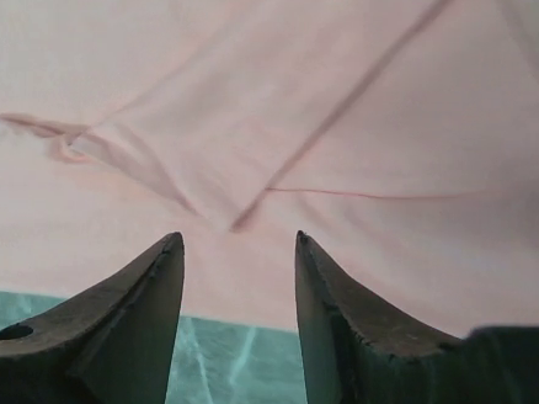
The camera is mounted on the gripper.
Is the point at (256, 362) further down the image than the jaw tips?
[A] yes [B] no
A
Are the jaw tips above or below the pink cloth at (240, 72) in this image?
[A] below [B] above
A
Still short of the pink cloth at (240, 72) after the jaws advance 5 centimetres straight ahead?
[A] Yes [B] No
A
